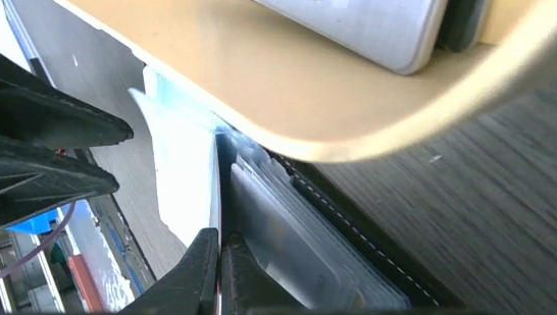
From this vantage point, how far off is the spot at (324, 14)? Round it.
~8 centimeters
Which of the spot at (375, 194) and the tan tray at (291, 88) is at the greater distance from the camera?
the spot at (375, 194)
